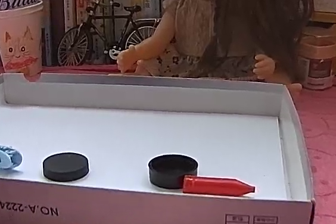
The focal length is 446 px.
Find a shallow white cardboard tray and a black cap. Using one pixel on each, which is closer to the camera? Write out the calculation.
Shallow white cardboard tray: at (101, 211), depth: about 22.5 cm
Black cap: at (172, 172), depth: about 29.6 cm
Comparison: 22.5 < 29.6
Answer: shallow white cardboard tray
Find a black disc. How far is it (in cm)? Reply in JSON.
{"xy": [66, 165], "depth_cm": 30.1}
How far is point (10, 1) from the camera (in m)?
0.515
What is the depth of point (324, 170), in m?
0.331
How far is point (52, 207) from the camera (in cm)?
22.7
